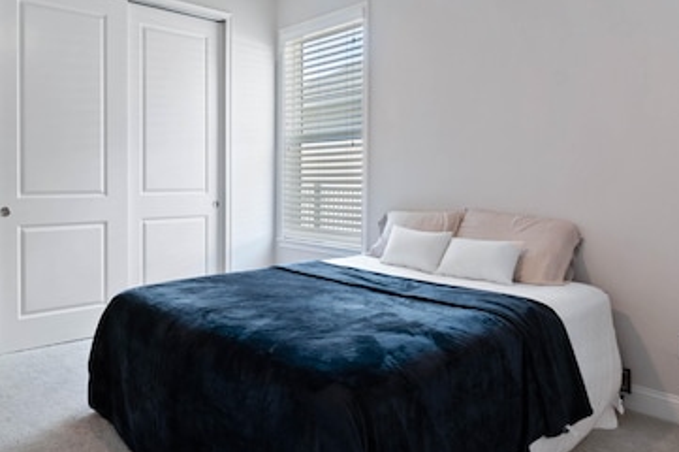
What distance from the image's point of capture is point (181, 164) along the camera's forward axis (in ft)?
13.0

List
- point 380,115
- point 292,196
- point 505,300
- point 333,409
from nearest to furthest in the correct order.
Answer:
1. point 333,409
2. point 505,300
3. point 380,115
4. point 292,196

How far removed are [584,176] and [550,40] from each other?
766mm

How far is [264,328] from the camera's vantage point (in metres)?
1.77

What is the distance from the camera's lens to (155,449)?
1902 mm

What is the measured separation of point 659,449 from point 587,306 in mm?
620

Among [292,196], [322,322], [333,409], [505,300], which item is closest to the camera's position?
[333,409]

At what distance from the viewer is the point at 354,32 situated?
3.96 metres

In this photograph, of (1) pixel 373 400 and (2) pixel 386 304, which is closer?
(1) pixel 373 400

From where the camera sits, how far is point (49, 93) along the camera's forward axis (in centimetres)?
313

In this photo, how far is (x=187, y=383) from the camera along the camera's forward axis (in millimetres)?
1746

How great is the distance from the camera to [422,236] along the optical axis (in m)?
3.12

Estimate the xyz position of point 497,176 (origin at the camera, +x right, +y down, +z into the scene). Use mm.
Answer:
(905, -308, 3262)

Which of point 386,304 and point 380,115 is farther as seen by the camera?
point 380,115

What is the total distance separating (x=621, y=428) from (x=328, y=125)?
8.86 ft

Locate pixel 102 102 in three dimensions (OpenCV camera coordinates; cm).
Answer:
(-169, -88, 340)

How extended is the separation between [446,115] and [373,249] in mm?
986

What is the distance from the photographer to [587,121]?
2.91m

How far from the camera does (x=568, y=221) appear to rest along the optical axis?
298 cm

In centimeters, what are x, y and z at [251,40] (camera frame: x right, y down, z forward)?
(-78, -160, 431)

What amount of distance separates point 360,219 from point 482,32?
153 centimetres

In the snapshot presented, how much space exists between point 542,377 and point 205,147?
2.99m

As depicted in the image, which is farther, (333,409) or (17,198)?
(17,198)
